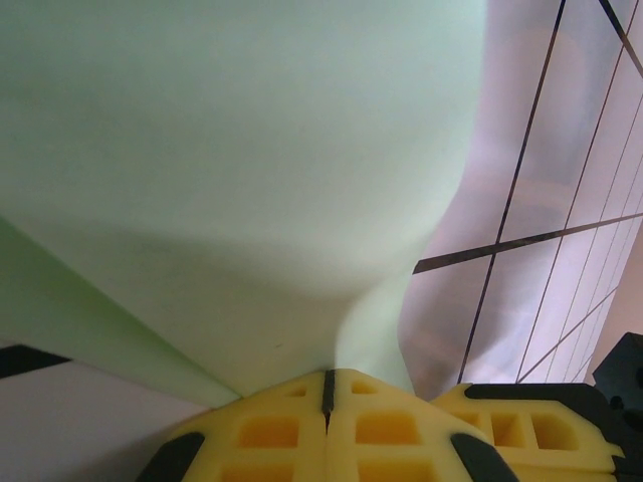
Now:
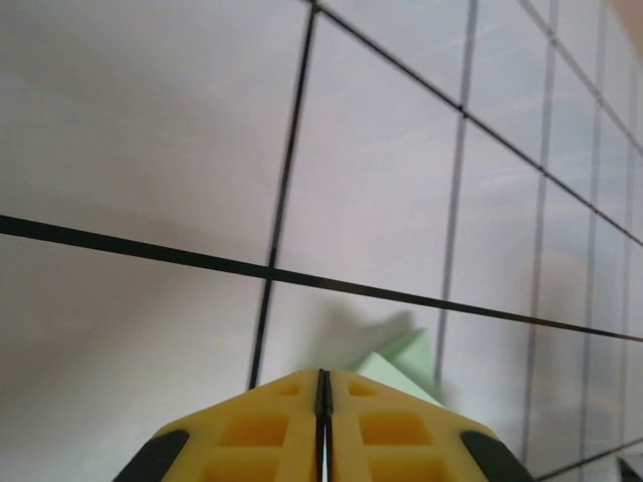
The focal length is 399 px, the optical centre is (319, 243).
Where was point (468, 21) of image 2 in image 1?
out of view
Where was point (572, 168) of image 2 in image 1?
out of view
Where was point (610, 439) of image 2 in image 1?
[594, 211]
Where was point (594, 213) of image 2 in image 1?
out of view
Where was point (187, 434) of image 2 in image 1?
on the gripper
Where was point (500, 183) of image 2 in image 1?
out of view
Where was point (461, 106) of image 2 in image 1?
out of view
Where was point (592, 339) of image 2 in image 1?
[623, 62]
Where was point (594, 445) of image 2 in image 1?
[580, 213]
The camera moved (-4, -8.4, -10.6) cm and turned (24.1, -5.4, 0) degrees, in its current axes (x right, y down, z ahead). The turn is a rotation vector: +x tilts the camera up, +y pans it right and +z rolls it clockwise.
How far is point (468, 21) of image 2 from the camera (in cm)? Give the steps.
Match in image 1: out of view, so can't triangulate
Estimated depth ≈ 21.1 cm
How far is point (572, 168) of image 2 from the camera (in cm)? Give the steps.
Match in image 1: out of view, so can't triangulate
Estimated depth ≈ 29.9 cm
